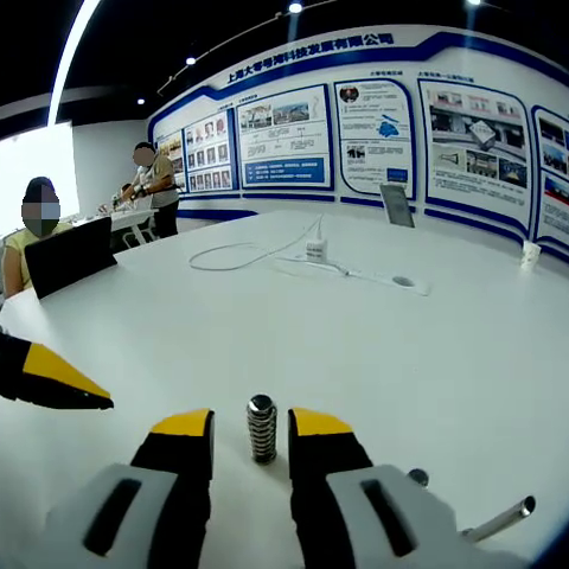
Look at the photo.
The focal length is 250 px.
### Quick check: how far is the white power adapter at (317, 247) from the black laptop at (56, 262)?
54.7 cm.

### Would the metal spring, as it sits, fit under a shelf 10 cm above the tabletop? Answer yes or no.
Yes.

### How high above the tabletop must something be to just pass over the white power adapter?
4.2 cm.

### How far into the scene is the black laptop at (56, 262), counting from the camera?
42.1 cm.

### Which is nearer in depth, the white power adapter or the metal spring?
The metal spring.

